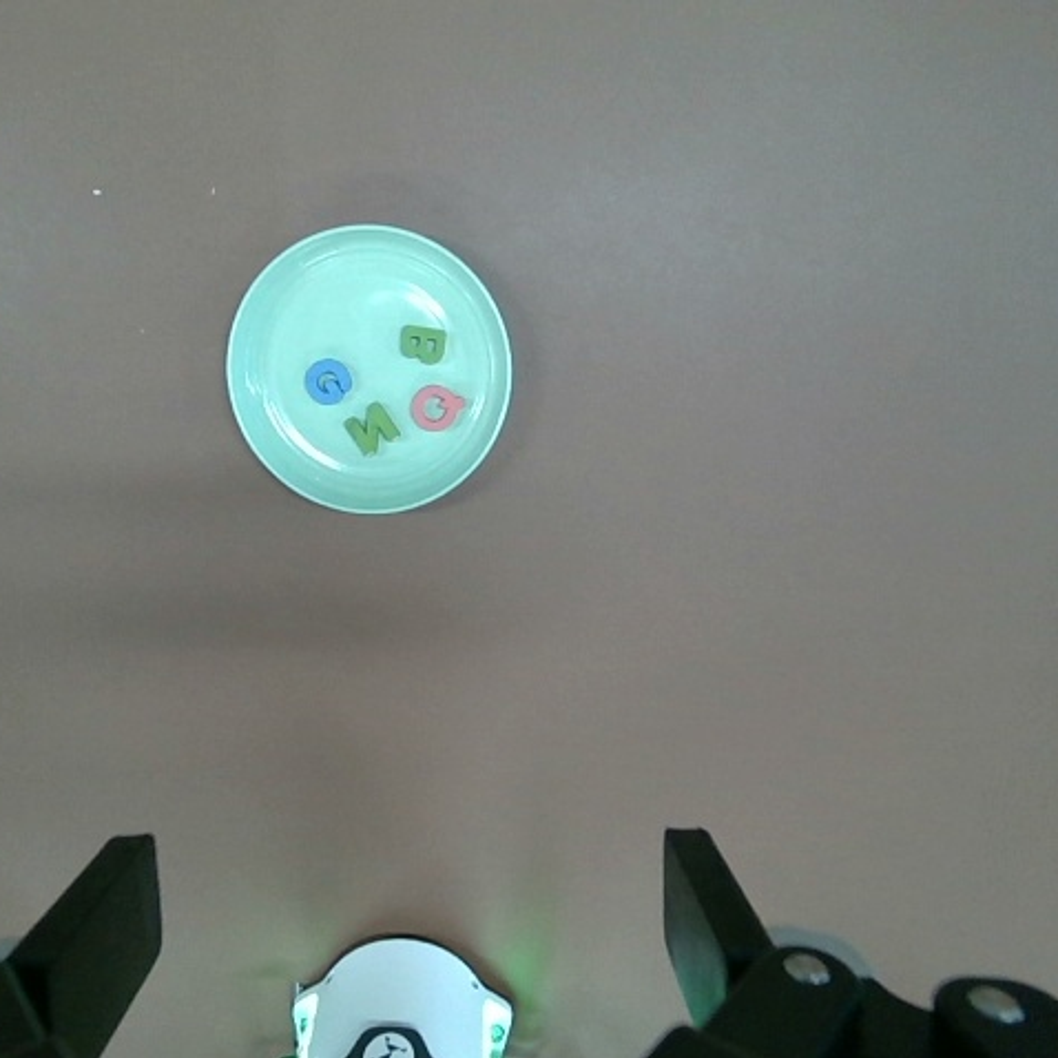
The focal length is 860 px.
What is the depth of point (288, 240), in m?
0.598
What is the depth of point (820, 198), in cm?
58.3
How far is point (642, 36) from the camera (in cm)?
56.3
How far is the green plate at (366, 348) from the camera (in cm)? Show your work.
True size ~ 19.7 cm
Edge pixels: (368, 226), (368, 512)
Size in the image = 512 - 226 = 286 px
Depth = focal length * true size / size in the image = 860 * 19.7 / 286 = 59.2 cm
